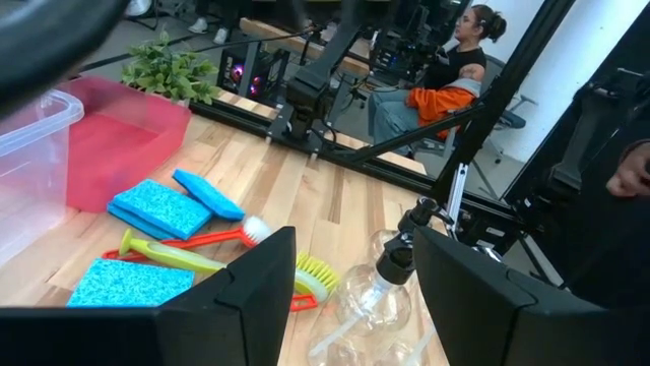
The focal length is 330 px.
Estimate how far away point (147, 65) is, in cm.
57.7
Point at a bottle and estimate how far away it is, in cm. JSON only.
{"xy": [364, 316], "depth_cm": 29.4}
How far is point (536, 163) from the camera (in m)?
2.646
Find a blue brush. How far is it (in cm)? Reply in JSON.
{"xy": [201, 189], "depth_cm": 47.3}
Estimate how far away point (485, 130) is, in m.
0.690
